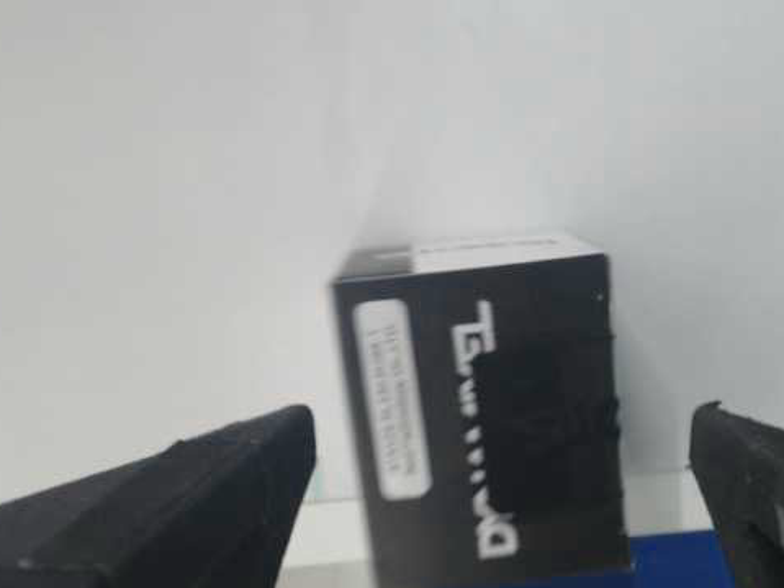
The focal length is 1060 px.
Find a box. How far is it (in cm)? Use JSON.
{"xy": [475, 339], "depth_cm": 18.7}
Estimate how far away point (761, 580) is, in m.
0.132
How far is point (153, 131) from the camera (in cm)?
22.9
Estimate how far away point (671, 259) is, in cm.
24.0
